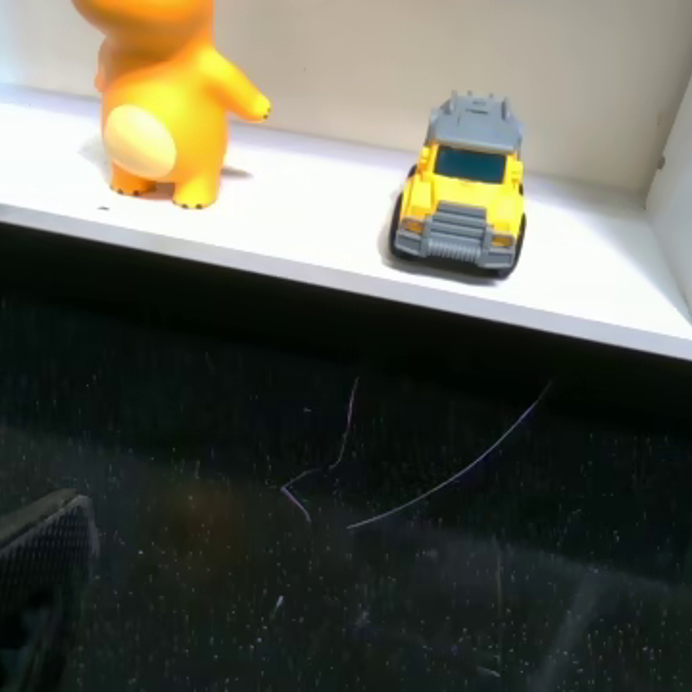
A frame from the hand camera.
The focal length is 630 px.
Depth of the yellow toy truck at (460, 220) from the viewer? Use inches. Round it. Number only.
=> 11
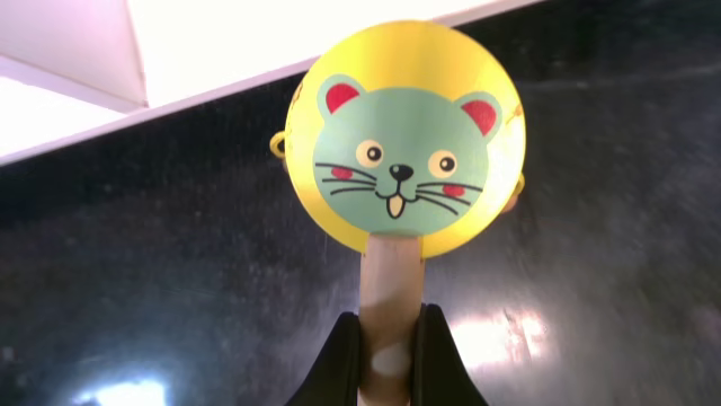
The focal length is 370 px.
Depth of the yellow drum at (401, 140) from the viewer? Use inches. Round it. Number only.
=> 3
